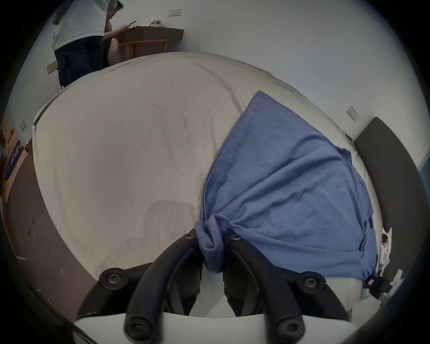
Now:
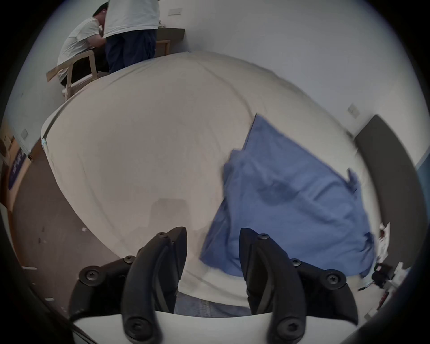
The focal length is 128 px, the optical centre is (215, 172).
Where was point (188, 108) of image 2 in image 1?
[165, 92]
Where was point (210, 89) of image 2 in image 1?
[195, 78]
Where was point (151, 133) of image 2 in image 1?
[120, 114]
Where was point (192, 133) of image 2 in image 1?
[161, 113]
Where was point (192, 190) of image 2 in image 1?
[144, 170]
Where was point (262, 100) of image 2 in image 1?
[252, 91]
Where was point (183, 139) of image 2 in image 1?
[149, 118]
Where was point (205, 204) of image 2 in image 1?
[156, 188]
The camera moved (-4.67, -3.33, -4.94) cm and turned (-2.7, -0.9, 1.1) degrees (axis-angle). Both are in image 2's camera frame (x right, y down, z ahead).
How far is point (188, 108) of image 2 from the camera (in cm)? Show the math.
In image 1: (165, 92)
Lens distortion: too large to triangulate
Depth by eye ≈ 27.7 cm
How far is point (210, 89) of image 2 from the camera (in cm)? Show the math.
In image 1: (195, 78)
Lens distortion: too large to triangulate
Depth by eye ≈ 35.8 cm
